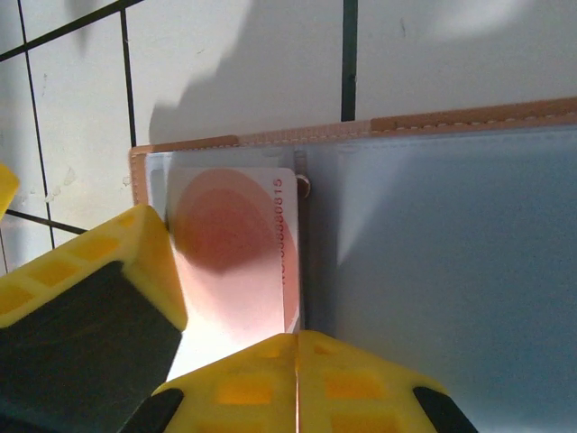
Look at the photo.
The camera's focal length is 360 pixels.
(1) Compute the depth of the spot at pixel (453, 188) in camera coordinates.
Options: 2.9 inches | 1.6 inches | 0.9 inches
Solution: 2.9 inches
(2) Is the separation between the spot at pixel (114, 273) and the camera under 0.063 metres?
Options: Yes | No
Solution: No
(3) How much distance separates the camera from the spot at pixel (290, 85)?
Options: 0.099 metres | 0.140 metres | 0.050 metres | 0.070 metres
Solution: 0.099 metres
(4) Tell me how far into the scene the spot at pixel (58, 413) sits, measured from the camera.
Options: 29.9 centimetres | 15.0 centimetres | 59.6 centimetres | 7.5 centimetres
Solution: 7.5 centimetres
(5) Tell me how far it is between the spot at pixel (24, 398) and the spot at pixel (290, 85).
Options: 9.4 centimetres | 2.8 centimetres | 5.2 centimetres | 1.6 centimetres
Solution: 9.4 centimetres
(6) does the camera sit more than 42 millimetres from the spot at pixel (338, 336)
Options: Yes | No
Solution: Yes
